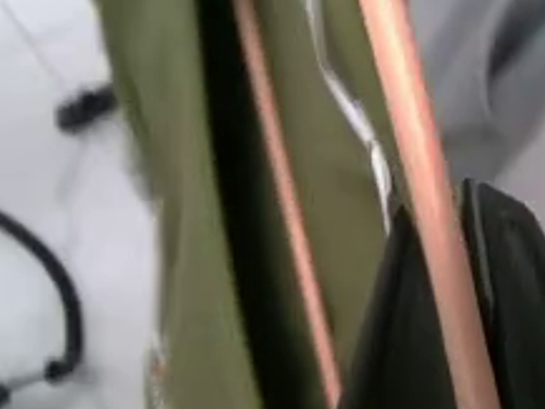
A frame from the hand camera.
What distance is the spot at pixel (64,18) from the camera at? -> Approx. 137.3 cm
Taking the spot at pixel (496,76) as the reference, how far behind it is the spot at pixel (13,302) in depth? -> Approx. 75.4 cm
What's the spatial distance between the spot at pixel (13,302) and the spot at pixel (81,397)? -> Approx. 16.3 cm
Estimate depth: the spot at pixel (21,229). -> Approx. 121.5 cm
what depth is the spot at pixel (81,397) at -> Approx. 113.4 cm
